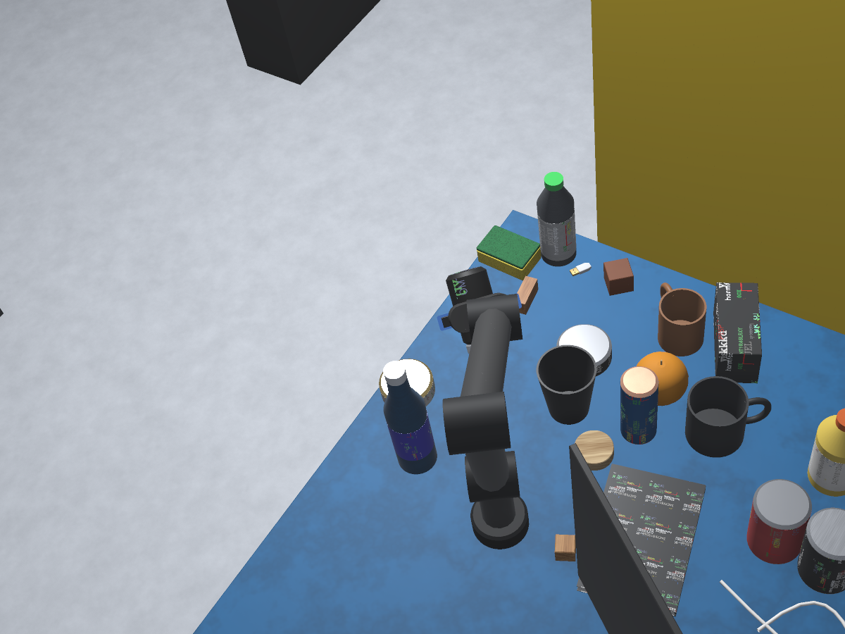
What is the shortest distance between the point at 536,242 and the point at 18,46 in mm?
2329

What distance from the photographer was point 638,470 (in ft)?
5.570

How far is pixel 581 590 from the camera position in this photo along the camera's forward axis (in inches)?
63.52

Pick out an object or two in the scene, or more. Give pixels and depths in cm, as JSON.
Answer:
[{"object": "block", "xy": [618, 276], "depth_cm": 188.5}]

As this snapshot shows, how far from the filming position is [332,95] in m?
3.308

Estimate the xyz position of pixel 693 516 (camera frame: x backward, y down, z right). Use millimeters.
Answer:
(-1643, 278, 377)

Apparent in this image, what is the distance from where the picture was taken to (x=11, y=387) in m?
2.826

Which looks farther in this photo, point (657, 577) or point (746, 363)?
point (746, 363)

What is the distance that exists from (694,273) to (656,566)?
959 millimetres

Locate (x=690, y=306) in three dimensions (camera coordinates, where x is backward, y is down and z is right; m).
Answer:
(-1.826, -0.016, 0.415)

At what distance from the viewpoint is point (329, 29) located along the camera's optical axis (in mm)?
3367

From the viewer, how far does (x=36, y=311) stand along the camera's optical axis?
296.3 centimetres

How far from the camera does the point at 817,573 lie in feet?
5.011

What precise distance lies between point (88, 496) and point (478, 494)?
4.388 ft

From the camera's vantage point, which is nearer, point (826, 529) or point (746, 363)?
point (826, 529)

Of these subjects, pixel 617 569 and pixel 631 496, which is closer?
pixel 617 569

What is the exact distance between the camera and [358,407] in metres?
2.656

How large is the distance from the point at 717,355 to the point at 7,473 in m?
1.685
